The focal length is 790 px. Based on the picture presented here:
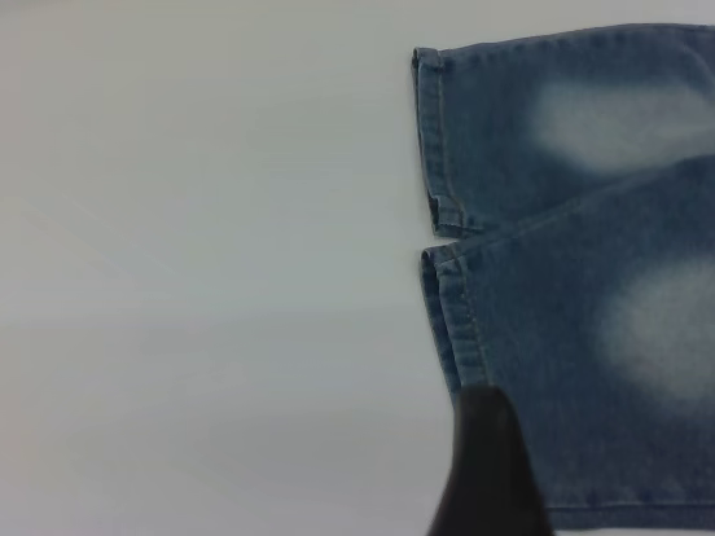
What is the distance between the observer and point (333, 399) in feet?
1.534

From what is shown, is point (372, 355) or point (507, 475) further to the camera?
point (372, 355)

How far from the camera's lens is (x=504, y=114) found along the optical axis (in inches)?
23.75

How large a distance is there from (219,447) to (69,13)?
0.420 m

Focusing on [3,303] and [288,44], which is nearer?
[3,303]

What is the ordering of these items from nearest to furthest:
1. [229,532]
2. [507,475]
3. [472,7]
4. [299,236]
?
1. [507,475]
2. [229,532]
3. [299,236]
4. [472,7]

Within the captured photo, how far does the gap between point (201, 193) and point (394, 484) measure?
0.812 ft

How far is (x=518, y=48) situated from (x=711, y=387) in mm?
315

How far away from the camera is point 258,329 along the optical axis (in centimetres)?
49.5

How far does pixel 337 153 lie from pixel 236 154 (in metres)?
0.074

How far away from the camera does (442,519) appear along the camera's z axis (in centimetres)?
9.0

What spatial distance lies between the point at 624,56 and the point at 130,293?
426 mm

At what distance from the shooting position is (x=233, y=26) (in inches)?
26.37

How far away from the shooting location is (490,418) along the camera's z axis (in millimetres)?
113

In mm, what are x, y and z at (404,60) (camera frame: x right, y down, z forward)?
(39, -170, 649)

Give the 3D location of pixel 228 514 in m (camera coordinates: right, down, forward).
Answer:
(-0.069, 0.132, 0.425)

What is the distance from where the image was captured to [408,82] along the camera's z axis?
24.96 inches

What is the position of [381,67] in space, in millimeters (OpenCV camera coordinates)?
(19, -162, 643)

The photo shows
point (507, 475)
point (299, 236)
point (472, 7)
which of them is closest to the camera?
point (507, 475)

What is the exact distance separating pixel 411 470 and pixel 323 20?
0.406m

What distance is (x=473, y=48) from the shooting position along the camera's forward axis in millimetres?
650

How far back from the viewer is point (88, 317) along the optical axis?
1.630 ft

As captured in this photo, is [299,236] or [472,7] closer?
[299,236]
